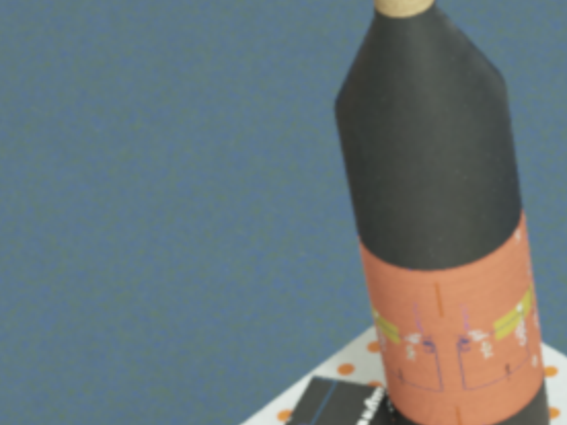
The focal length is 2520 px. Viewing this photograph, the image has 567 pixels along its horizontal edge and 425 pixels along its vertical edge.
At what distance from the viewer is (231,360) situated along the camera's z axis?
2.46 metres

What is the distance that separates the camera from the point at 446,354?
1324mm

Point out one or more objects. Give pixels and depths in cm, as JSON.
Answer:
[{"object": "bottle", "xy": [442, 235], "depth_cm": 127.1}]

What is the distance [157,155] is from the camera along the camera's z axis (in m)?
2.73

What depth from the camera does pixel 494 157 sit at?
49.54 inches

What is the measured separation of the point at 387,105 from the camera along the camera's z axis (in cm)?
123.7

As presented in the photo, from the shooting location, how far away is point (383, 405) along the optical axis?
1399 millimetres
